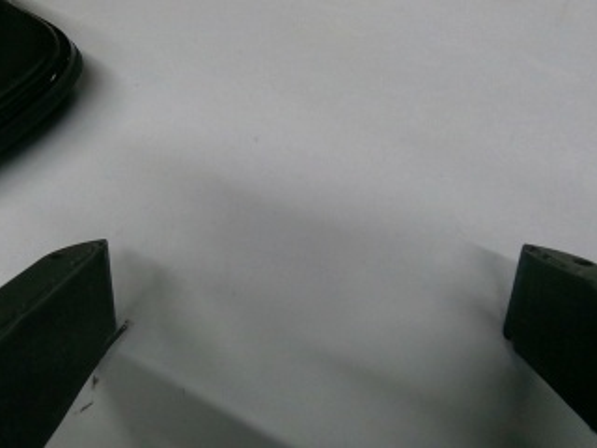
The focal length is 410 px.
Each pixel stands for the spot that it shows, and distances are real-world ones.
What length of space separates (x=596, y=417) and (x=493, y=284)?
0.043 m

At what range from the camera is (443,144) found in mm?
129

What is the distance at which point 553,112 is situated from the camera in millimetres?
137

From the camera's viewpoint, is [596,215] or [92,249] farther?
[596,215]

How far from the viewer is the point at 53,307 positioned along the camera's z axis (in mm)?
59

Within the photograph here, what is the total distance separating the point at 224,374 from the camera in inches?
3.77

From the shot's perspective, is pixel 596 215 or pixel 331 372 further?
pixel 596 215

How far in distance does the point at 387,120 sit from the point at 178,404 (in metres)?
0.102

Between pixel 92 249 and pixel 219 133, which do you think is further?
pixel 219 133

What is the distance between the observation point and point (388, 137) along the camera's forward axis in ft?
0.424

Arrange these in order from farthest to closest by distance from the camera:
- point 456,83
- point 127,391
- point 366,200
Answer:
point 456,83 > point 366,200 > point 127,391

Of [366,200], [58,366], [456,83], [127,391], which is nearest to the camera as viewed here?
[58,366]

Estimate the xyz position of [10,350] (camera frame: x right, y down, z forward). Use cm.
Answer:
(-3.8, 1.7, 5.0)

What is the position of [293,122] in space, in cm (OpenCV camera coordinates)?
(-0.2, -3.3, 13.0)

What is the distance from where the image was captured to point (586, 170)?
127 mm

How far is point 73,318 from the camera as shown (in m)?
0.064

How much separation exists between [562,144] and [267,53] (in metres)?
0.100

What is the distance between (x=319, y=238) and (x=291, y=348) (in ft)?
0.100

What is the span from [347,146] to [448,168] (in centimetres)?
3.1

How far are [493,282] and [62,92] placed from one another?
0.436ft

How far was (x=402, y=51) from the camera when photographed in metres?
0.147

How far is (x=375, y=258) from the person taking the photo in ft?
0.364

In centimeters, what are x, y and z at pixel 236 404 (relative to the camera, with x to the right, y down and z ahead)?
(-1.5, 4.2, 9.3)
